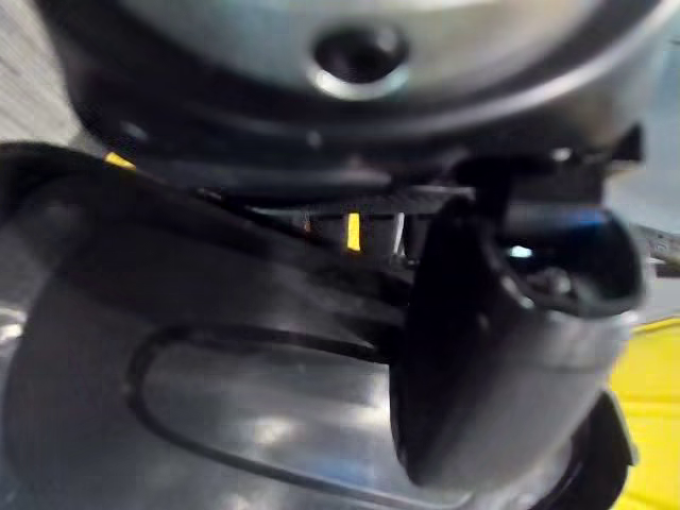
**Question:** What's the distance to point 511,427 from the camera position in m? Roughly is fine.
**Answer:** 0.06

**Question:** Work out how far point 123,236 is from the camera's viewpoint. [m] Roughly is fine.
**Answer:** 0.09

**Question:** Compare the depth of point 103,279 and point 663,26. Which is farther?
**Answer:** point 103,279

